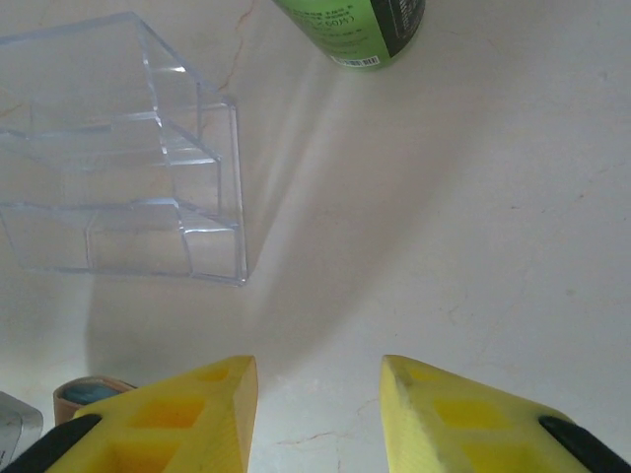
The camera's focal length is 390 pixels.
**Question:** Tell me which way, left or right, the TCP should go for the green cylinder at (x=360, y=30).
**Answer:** right

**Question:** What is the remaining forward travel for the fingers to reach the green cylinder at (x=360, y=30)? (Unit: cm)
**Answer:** 6.9 centimetres

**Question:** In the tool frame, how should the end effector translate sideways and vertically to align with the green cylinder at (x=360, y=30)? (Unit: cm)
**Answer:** right: 1.3 centimetres / up: 7.6 centimetres

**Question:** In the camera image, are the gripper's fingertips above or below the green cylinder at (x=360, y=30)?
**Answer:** below

